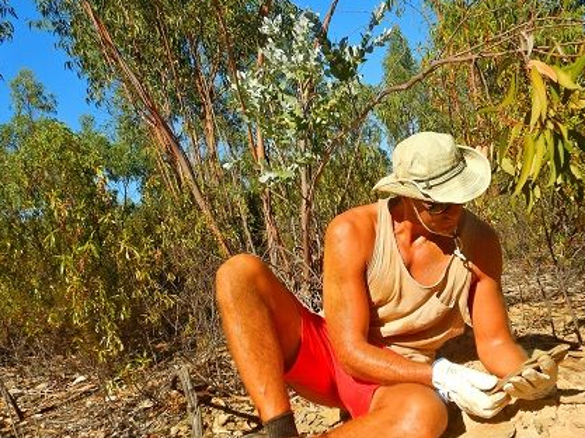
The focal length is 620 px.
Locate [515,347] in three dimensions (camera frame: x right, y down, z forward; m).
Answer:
(0.73, 0.42, 1.98)

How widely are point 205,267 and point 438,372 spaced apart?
2.05 meters

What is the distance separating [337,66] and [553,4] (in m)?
4.61

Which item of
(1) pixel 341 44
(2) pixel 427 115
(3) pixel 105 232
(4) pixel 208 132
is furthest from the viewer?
(2) pixel 427 115

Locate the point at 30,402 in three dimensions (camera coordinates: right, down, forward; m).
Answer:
(-1.62, 1.14, 3.92)

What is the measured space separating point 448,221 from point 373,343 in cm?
50

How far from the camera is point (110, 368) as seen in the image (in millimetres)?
3601

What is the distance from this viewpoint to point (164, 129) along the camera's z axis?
2.34 m

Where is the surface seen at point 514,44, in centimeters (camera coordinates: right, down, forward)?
(93, -73, 255)

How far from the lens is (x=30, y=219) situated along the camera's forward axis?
459cm

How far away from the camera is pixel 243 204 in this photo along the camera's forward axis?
314 cm

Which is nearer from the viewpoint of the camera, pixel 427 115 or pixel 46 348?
pixel 46 348

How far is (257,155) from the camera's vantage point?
2777 millimetres

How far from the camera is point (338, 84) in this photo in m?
2.40

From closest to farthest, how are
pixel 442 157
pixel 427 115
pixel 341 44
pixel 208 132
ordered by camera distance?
pixel 442 157 → pixel 341 44 → pixel 208 132 → pixel 427 115

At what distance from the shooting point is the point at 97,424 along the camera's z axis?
10.3 ft

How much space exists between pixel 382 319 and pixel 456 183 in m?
0.54

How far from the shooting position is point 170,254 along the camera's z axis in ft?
14.0

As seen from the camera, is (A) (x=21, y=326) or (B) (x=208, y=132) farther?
(A) (x=21, y=326)

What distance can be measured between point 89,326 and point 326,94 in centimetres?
192

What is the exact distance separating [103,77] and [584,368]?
980 centimetres

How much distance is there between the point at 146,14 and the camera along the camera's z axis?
763 cm

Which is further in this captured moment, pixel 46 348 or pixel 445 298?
pixel 46 348
